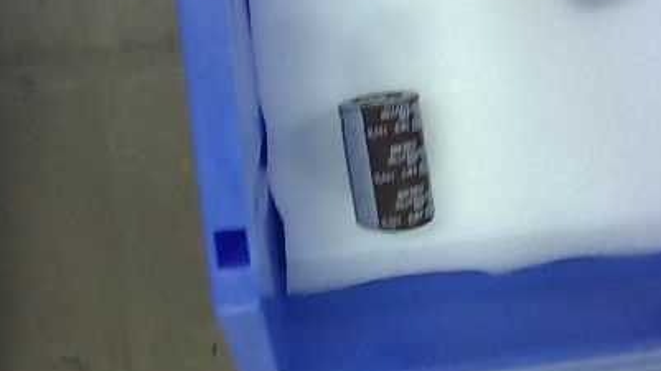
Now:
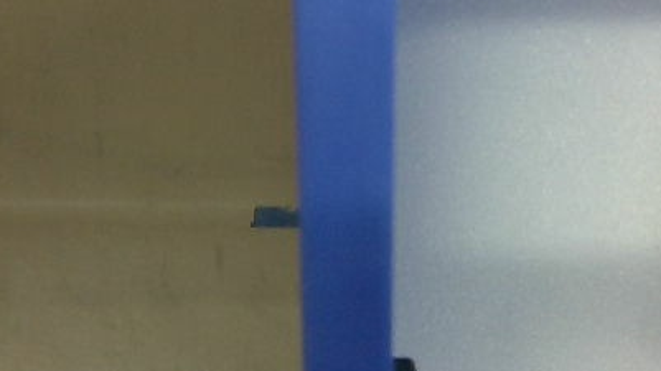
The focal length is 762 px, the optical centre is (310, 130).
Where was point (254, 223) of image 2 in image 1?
out of view
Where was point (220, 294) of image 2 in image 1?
out of view
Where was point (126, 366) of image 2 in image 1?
out of view
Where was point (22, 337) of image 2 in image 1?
out of view
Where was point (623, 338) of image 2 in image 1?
out of view
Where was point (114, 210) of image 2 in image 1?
out of view
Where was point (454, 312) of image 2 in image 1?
out of view
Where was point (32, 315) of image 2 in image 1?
out of view
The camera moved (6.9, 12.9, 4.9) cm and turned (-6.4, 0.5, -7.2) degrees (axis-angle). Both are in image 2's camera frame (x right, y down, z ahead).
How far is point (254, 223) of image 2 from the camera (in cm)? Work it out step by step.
Same point in image 1: out of view, so can't triangulate
Estimated depth ≈ 33.3 cm
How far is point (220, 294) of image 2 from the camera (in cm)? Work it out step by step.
Same point in image 1: out of view, so can't triangulate
Estimated depth ≈ 34.3 cm
